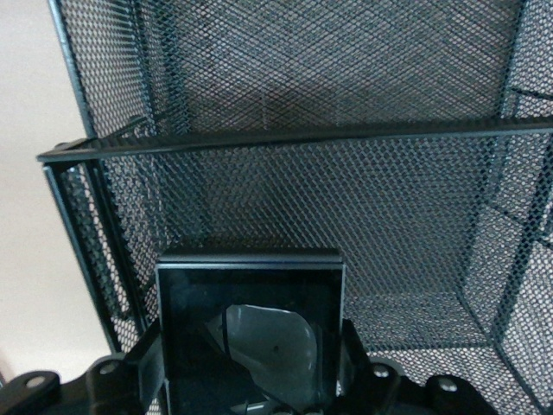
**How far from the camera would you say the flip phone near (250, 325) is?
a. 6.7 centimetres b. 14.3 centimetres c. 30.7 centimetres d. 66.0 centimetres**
b

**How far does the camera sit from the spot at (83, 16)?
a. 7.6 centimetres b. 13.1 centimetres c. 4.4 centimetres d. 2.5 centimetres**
b

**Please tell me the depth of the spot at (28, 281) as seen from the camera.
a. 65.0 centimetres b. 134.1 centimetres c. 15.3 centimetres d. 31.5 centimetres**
d

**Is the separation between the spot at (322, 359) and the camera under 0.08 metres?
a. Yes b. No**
b

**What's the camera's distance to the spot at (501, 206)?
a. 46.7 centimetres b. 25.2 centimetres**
b

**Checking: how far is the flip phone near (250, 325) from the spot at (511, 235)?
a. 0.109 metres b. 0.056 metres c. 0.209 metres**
c

